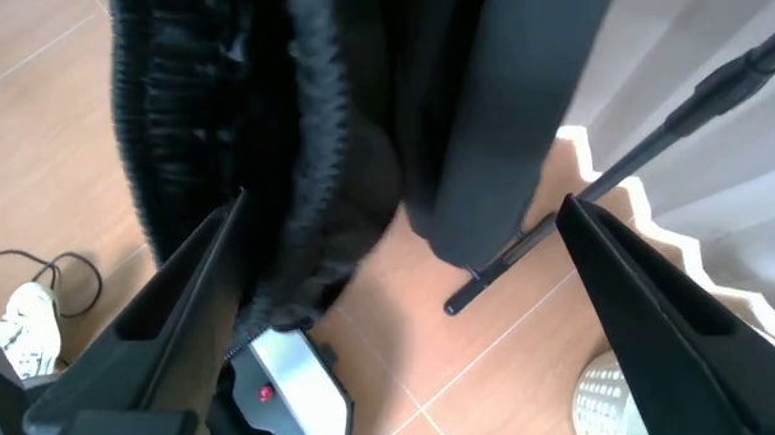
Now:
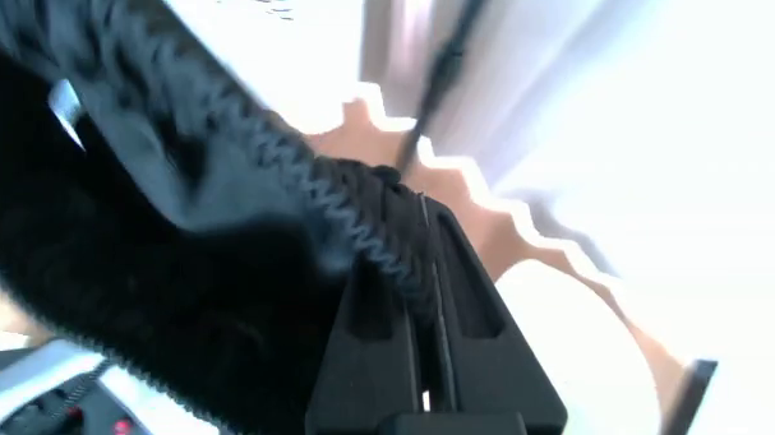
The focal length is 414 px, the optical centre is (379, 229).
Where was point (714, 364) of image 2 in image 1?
out of view
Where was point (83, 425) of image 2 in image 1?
[234, 381]
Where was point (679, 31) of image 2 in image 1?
out of view
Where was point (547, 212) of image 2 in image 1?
[733, 253]
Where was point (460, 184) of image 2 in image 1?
[626, 204]
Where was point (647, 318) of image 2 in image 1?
out of view
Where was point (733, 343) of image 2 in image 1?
out of view
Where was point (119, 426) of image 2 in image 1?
[263, 391]
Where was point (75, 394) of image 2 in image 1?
[231, 353]
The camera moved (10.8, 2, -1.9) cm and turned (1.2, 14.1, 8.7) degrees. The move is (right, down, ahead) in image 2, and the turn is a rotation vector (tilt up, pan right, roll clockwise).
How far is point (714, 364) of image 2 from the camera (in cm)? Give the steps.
In image 1: out of view, so can't triangulate
Depth by eye ≈ 110.8 cm
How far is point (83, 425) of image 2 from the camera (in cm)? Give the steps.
In image 1: (234, 381)
Lens distortion: small
Corrected for the turn = (234, 381) rotated by (-1.2, -14.1, -8.7) degrees = (135, 442)
Shift in x = 135 - 83 = 52 px
Pixels from centre = 135 - 379 = -244 px
Depth = (focal length × move right - pixels from centre × move ahead) / shift = (414 × 10.8 - (-244) × (-1.9)) / 52 = (4471.2 - 463.6) / 52 = 4007.6 / 52 = 77.1 cm
